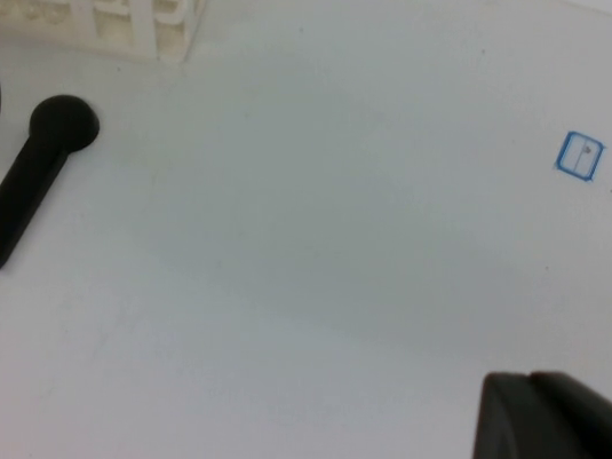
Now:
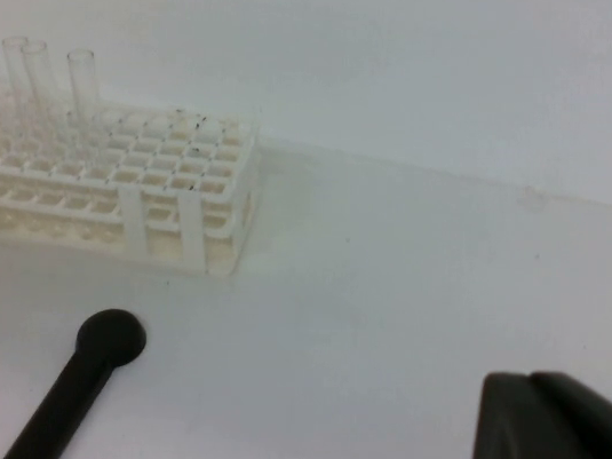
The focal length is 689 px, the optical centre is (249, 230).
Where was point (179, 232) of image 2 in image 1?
[128, 16]
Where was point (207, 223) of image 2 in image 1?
[158, 7]
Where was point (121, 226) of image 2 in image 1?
[68, 6]
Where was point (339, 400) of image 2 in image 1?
[283, 186]
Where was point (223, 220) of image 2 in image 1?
[174, 4]
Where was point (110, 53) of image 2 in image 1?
out of view
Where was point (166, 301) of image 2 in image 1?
[118, 88]
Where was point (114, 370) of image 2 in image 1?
[70, 155]
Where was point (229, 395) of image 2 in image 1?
[180, 180]
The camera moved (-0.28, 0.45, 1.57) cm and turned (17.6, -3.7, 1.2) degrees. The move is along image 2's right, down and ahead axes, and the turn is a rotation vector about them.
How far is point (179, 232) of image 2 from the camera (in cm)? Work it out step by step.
In image 1: (128, 16)
Lens distortion: small
Without the rotation = (128, 16) rotated by (-17.6, 3.7, -1.2) degrees = (176, 237)
Shift in y = 237 - 232 = 5 px, too small to triangulate
Depth by eye ≈ 47.9 cm
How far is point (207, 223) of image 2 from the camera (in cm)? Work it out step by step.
In image 1: (158, 7)
Lens distortion: small
Without the rotation = (158, 7) rotated by (-17.6, 3.7, -1.2) degrees = (204, 228)
Shift in y = 228 - 223 = 5 px, too small to triangulate
Depth by eye ≈ 48.2 cm
